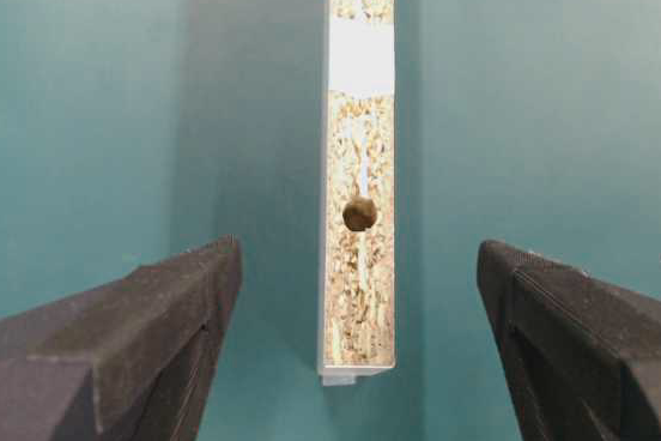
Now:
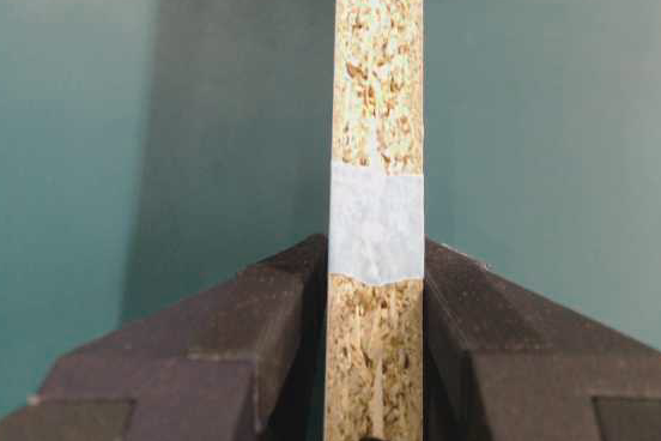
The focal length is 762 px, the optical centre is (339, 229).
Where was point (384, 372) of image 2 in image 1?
[367, 154]
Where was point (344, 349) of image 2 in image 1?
[339, 139]
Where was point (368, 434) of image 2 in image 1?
[356, 195]
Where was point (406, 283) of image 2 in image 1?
[382, 97]
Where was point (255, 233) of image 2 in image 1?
[270, 103]
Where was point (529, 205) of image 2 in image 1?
[480, 83]
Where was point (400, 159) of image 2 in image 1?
[377, 15]
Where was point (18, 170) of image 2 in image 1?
[87, 57]
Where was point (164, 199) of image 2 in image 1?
[200, 78]
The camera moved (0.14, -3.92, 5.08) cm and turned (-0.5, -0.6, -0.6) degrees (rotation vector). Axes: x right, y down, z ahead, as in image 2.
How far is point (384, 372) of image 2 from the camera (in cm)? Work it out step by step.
Match in image 1: (367, 154)
Lens distortion: small
Corrected for the turn = (367, 154) rotated by (0.5, 0.6, 0.6) degrees = (376, 148)
Shift in y = 148 − 372 = -224 px
Pixels from centre = 148 − 229 = -81 px
Depth = (focal length × move down − pixels from centre × move ahead) ÷ shift = (762 × (-3.92) − (-81) × 5.08) ÷ (-224) = (-2987.04 − (-411.48)) ÷ (-224) = -2575.56 ÷ (-224) = 11.5 cm
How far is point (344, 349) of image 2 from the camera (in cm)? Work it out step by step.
Match in image 1: (339, 139)
Lens distortion: small
Corrected for the turn = (339, 139) rotated by (0.5, 0.6, 0.6) degrees = (348, 132)
Shift in y = 132 − 349 = -217 px
Pixels from centre = 132 − 229 = -97 px
Depth = (focal length × move down − pixels from centre × move ahead) ÷ shift = (762 × (-3.92) − (-97) × 5.08) ÷ (-217) = (-2987.04 − (-492.76)) ÷ (-217) = -2494.28 ÷ (-217) = 11.5 cm
